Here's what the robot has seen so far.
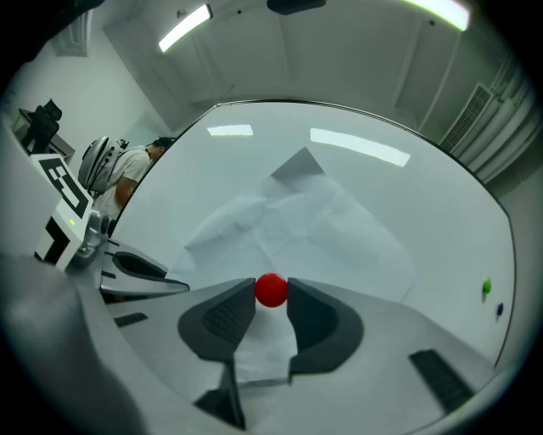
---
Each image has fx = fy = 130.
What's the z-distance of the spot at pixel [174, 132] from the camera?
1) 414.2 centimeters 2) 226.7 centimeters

2) 226.7 centimeters

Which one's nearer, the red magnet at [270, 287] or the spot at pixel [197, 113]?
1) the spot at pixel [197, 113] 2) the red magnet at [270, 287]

2) the red magnet at [270, 287]

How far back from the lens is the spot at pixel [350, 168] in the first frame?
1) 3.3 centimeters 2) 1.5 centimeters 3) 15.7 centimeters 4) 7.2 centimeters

3) 15.7 centimeters

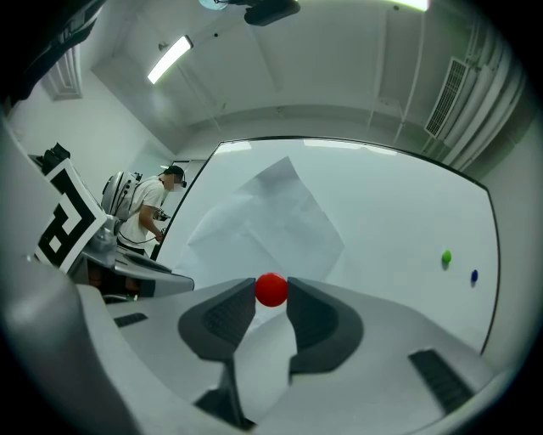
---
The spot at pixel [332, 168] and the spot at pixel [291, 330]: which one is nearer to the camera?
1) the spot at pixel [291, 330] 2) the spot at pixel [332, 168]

1) the spot at pixel [291, 330]

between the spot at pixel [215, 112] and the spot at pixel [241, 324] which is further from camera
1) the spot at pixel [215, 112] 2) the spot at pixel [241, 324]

1) the spot at pixel [215, 112]

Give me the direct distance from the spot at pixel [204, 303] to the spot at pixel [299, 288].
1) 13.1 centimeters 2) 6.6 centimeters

2) 6.6 centimeters

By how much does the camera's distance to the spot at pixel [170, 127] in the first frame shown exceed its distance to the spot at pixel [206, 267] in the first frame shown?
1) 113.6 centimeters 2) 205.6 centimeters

2) 205.6 centimeters

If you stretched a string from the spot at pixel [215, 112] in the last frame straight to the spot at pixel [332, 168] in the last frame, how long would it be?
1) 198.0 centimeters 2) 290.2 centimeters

2) 290.2 centimeters

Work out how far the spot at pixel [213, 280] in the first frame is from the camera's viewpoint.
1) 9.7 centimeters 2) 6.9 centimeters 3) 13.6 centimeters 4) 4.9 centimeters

3) 13.6 centimeters

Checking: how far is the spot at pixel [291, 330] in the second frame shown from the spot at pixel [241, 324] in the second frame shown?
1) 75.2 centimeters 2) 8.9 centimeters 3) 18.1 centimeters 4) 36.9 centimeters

3) 18.1 centimeters

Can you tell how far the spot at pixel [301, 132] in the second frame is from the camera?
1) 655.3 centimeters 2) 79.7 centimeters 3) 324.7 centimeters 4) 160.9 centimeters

4) 160.9 centimeters

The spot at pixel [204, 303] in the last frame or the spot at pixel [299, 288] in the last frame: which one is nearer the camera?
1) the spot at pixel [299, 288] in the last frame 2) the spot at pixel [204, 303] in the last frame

2) the spot at pixel [204, 303] in the last frame

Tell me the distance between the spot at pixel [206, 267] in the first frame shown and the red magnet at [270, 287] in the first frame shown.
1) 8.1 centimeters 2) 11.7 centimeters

1) 8.1 centimeters

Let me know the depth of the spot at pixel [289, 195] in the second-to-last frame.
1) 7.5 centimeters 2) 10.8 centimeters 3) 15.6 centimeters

3) 15.6 centimeters

